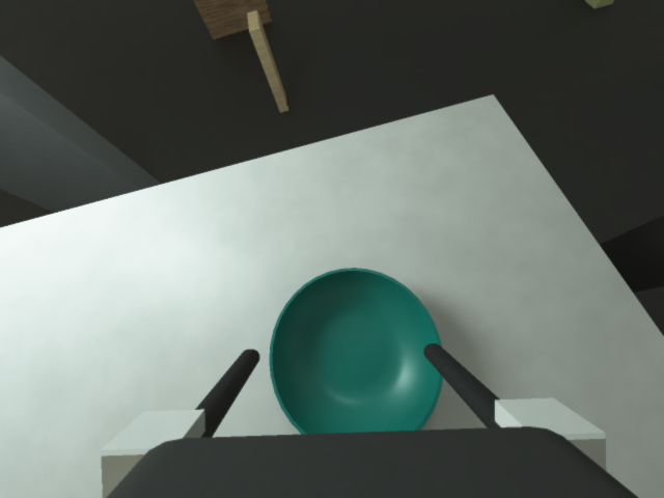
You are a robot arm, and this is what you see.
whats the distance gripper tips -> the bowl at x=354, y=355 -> 97 millimeters
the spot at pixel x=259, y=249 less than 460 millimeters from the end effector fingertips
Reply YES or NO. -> YES
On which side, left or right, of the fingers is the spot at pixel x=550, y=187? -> right
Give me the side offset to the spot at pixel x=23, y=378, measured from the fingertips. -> 383 millimeters left
